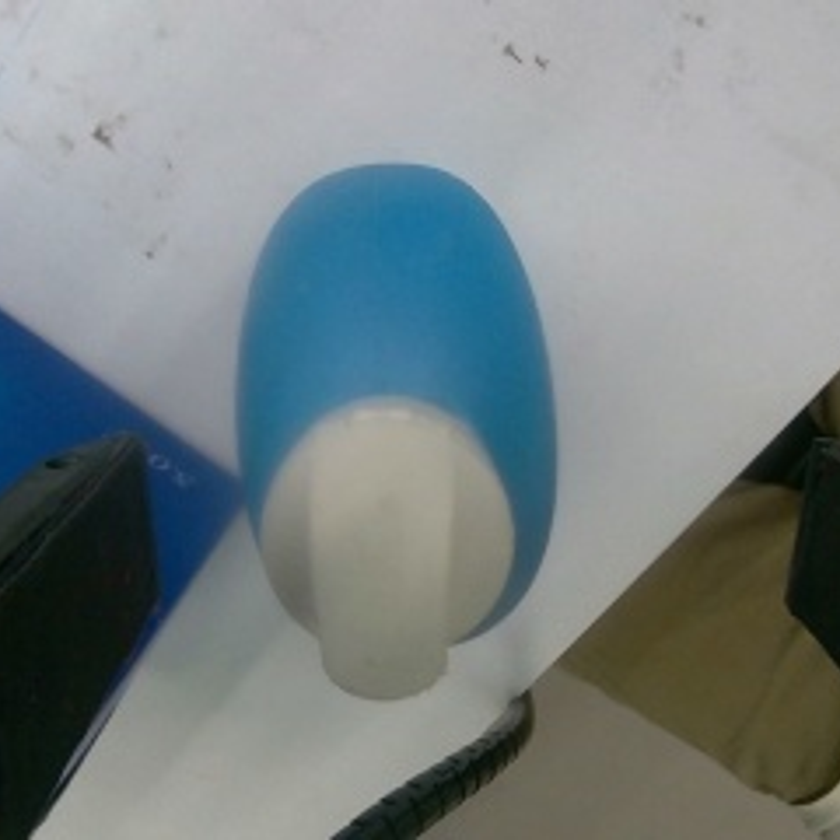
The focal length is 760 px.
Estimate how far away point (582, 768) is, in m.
1.071
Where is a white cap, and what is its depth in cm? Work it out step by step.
Location: (386, 523)
Edge pixels: (318, 425), (454, 638)
Span in pixels = sqrt((454 - 318)^2 + (638 - 425)^2) = 253 px
Real span: about 3.0 cm
Depth = focal length * real span / span in pixels = 760 * 3.0 / 253 = 9.0 cm
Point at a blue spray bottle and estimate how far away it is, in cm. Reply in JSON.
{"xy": [393, 400], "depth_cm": 9.9}
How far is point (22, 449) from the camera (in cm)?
21.6
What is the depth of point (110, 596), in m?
0.088
